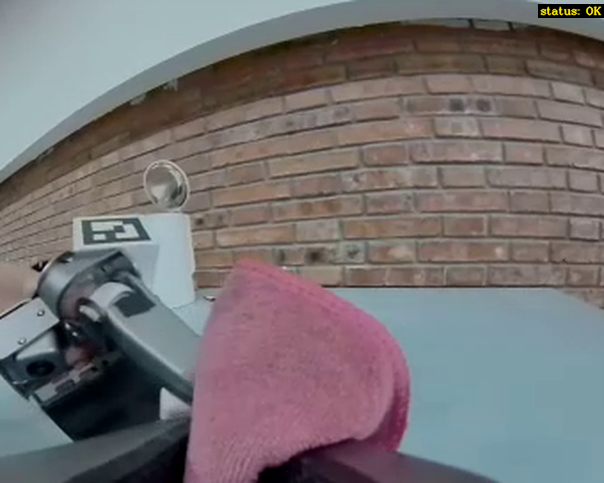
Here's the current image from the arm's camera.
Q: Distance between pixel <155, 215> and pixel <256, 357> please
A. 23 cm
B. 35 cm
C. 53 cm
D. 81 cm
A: C
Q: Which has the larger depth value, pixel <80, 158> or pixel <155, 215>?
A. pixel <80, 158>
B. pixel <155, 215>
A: A
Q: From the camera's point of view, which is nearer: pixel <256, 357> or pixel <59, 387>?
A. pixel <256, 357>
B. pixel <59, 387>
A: A
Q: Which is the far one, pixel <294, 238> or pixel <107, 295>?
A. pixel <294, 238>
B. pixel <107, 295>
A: A
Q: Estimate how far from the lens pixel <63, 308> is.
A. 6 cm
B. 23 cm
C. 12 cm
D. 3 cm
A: C
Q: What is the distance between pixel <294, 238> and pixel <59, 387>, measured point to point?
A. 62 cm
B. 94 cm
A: A
